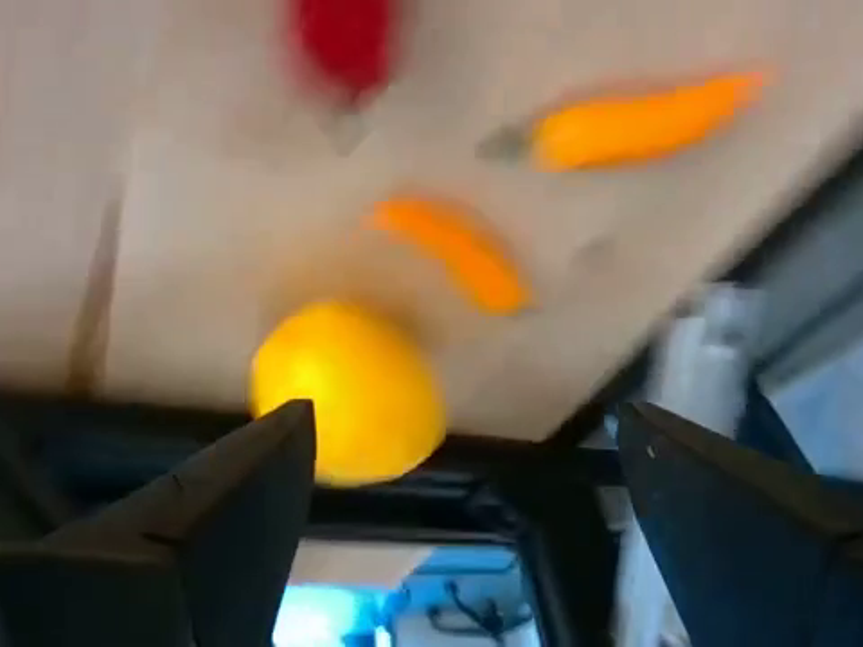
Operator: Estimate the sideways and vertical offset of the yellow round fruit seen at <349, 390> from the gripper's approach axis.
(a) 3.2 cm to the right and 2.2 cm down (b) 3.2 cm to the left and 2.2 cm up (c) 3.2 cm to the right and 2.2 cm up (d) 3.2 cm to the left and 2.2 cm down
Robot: (d) 3.2 cm to the left and 2.2 cm down
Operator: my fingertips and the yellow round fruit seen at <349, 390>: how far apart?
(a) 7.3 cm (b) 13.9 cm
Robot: (a) 7.3 cm
